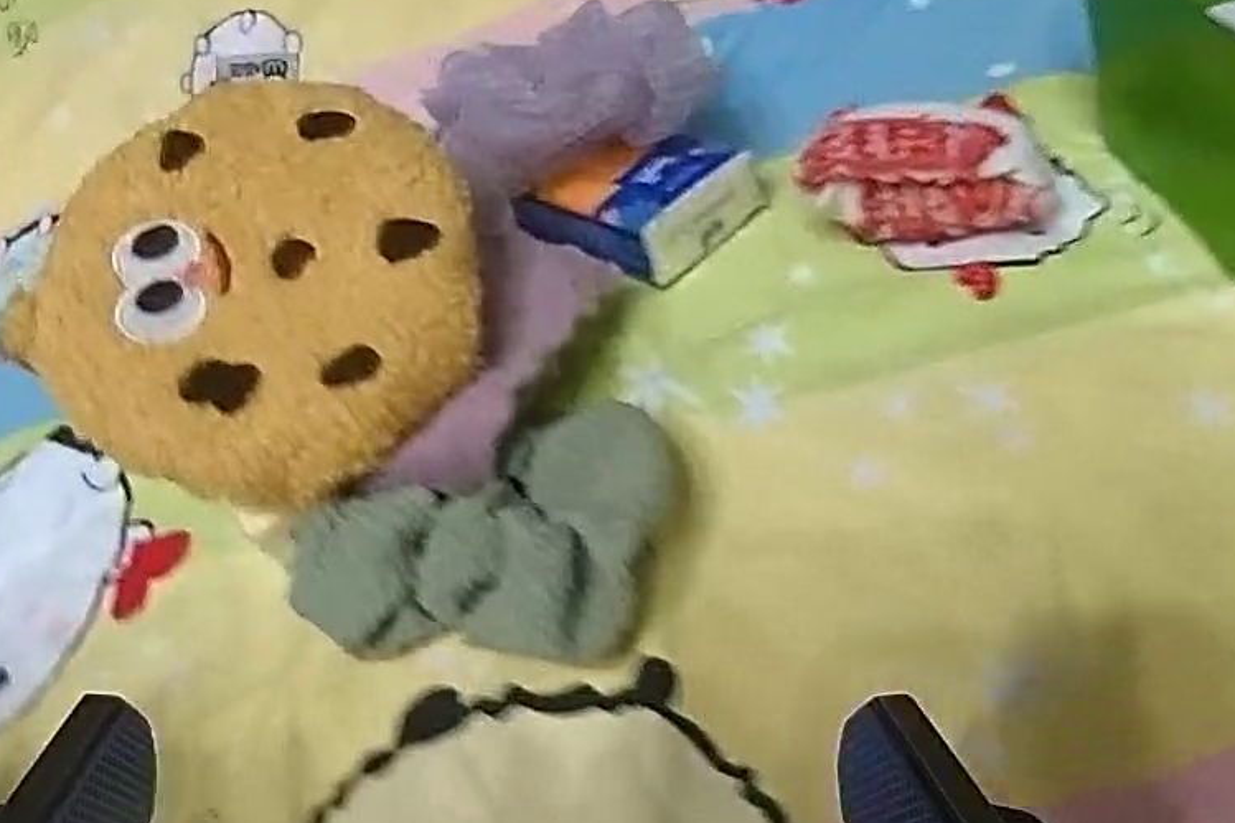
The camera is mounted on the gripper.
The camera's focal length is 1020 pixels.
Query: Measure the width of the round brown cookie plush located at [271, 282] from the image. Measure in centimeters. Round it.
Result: 12 centimeters
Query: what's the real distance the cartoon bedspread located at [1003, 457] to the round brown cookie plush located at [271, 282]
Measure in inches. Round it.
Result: 7 inches
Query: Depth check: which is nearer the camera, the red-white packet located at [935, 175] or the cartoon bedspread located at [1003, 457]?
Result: the cartoon bedspread
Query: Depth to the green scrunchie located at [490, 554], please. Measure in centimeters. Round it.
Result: 23 centimeters
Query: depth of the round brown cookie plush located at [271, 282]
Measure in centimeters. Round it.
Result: 26 centimeters
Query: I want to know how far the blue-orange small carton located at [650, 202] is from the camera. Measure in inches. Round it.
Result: 12 inches
